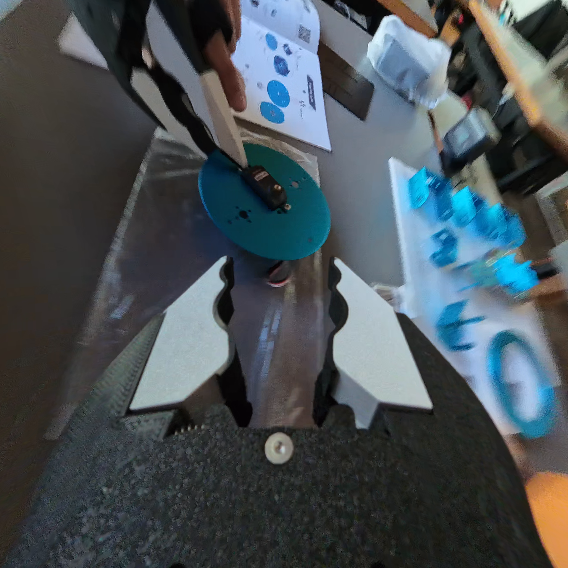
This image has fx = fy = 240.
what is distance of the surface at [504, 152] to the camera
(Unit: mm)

1451 mm

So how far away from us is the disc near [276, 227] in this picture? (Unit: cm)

19.9 cm

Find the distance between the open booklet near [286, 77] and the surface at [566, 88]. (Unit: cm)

546.1 cm

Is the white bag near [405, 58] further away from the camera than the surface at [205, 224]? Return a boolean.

True

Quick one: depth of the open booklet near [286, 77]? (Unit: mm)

338 mm

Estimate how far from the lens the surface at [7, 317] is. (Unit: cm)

13.7 cm

